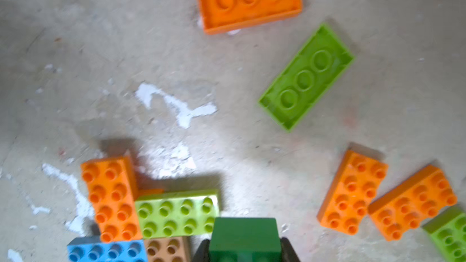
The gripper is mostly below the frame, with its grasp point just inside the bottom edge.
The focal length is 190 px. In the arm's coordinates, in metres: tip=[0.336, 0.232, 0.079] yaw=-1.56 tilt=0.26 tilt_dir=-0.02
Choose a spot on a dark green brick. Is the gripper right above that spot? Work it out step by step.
Dark green brick: pixel (243, 254)
Spot straight below the gripper: (243, 249)
Offset right in the picture ≈ 0.000 m
Offset up in the picture ≈ 0.007 m (as if seen from straight overhead; perspective puts the point's pixel below the landing spot)
Picture right, in the arm's axes = (cos(yaw), sin(yaw)) = (cos(-1.56), sin(-1.56)) = (0.011, -1.000)
Picture up, in the arm's axes = (-sin(yaw), cos(yaw)) = (1.000, 0.011)
Move = offset right · picture right + offset up · picture up = 0.000 · (0.011, -1.000) + 0.007 · (1.000, 0.011) = (0.007, 0.000) m
Goal = tip + move = (0.336, 0.232) + (0.007, 0.000) = (0.343, 0.232) m
Length of the move = √(0.007² + 0.000²) = 0.007 m
Lined up (within 0.02 m)? 0.007 < 0.02, so yes
